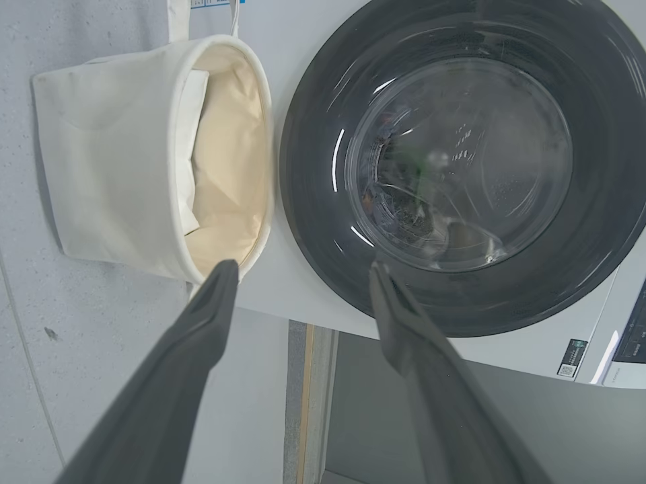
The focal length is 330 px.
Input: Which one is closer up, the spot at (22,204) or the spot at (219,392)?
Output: Should be the spot at (22,204).
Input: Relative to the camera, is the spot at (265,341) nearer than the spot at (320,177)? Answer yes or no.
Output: No.
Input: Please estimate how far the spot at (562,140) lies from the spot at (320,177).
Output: Estimated: 32.9 cm.
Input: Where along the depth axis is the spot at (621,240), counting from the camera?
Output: It's about 39.4 cm away.
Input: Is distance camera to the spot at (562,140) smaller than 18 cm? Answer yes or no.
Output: No.
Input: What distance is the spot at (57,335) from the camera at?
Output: That's 45.4 cm.
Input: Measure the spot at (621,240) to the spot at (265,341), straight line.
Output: Close to 110.8 cm.
